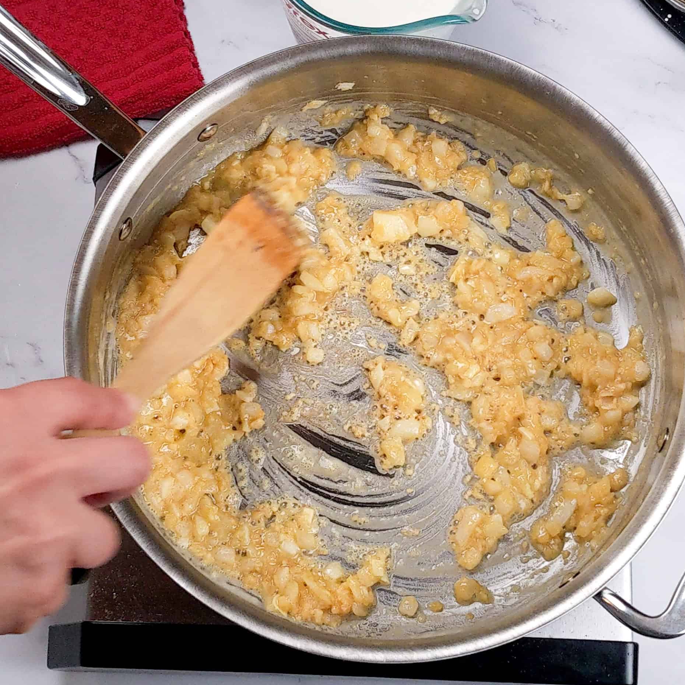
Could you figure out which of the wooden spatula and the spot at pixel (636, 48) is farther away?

spot at pixel (636, 48)

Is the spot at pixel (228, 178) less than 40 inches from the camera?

yes

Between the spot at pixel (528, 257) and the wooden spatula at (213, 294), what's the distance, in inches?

6.5

